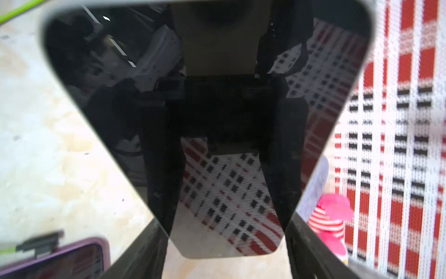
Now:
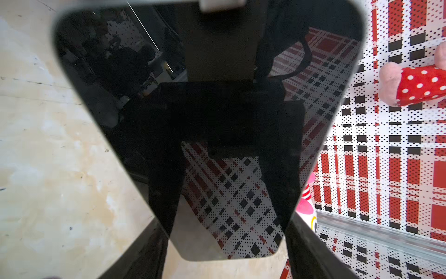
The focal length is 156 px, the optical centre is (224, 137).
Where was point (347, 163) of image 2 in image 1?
[394, 208]
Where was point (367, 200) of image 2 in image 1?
[417, 260]
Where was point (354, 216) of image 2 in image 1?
[396, 275]
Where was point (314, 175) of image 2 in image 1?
[349, 213]
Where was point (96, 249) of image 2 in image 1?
[136, 223]
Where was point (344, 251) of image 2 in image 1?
out of view
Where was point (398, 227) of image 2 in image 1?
out of view
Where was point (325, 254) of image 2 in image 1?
on the gripper
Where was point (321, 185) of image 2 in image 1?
[356, 226]
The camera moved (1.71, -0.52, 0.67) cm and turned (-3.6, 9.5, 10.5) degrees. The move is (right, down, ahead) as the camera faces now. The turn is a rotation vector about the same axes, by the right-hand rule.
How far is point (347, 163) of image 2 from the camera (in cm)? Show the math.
In image 1: (394, 208)
Lens distortion: small
Corrected for the turn = (394, 208) rotated by (3.6, -9.5, -10.5) degrees = (351, 163)
Disparity in x = 351 − 347 = 4 px, too small to triangulate
Depth ≈ 50.2 cm
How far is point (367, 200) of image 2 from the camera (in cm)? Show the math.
In image 1: (417, 260)
Lens distortion: small, but non-square pixels can throw off triangulation
Depth ≈ 49.3 cm
